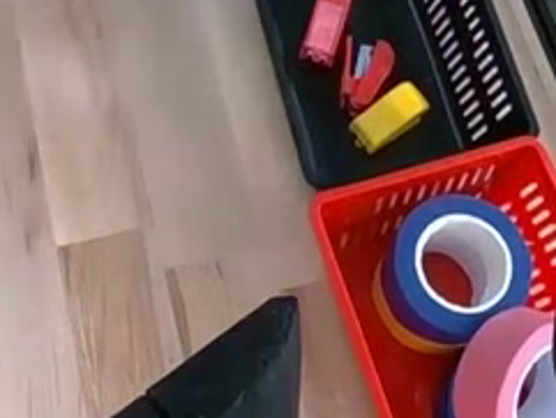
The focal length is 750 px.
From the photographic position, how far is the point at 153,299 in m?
0.349

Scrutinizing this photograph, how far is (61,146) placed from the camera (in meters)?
0.369

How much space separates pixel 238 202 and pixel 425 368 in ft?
0.392

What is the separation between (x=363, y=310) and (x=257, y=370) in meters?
0.273

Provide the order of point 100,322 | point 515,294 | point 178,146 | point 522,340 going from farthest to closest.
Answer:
point 178,146
point 100,322
point 515,294
point 522,340

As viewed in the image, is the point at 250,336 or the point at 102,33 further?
the point at 102,33

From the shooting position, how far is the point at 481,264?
333 millimetres

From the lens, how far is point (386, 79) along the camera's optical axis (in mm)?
392

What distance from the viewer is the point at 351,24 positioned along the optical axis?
40.1 cm

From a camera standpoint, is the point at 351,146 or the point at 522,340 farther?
the point at 351,146

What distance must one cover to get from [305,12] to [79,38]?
0.385 ft

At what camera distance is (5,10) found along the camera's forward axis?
1.283ft

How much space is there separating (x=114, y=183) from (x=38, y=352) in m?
0.084

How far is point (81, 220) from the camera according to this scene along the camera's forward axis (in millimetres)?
358

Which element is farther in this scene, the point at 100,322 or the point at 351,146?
the point at 351,146

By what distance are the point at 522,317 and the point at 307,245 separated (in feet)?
0.370

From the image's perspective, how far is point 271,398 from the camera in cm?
8.5

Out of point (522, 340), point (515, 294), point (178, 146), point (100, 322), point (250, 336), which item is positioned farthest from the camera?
point (178, 146)

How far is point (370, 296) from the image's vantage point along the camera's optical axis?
351mm

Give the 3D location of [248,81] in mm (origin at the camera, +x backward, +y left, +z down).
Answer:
(-391, 14, -66)

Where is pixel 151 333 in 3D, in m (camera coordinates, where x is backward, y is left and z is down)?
(-0.344, 0.056, 0.056)

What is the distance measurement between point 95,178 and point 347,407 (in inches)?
6.28

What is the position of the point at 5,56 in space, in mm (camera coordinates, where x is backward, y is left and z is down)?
(-382, 133, -75)
